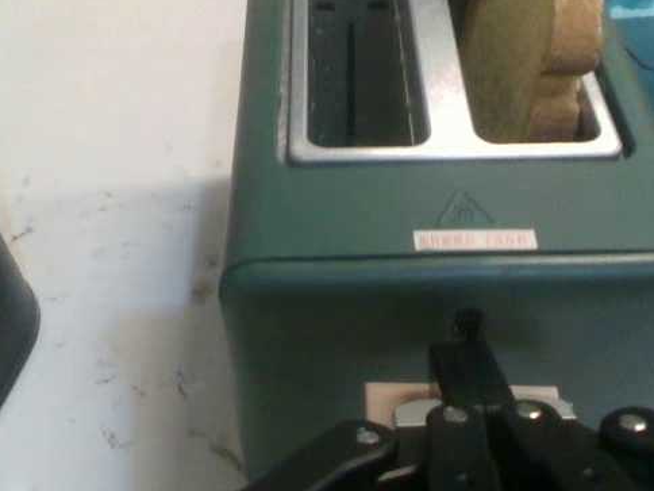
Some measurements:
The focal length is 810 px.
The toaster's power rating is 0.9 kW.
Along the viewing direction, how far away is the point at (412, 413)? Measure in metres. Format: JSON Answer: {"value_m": 0.15}
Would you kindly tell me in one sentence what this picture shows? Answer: The picture shows a black gripper in front of a green two-slot toaster that has a slice of bread in one slot.
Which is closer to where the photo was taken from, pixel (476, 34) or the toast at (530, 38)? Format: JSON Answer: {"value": "toast at (530, 38)"}
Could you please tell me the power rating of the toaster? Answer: 0.9 kW
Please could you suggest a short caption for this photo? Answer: Robot gripper at a green toaster
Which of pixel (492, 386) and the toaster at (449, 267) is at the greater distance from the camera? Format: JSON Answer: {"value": "toaster at (449, 267)"}
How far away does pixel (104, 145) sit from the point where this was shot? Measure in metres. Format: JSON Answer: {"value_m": 0.49}
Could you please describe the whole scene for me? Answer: A dark green toaster with silver-framed slots stands on a white, scuffed surface, with a slice of bread sticking out of the right slot and the left slot empty. A black gripper reaches in from the bottom of the picture towards the front of the toaster. Part of a dark object shows at the left edge, and something blue is in the top right corner.
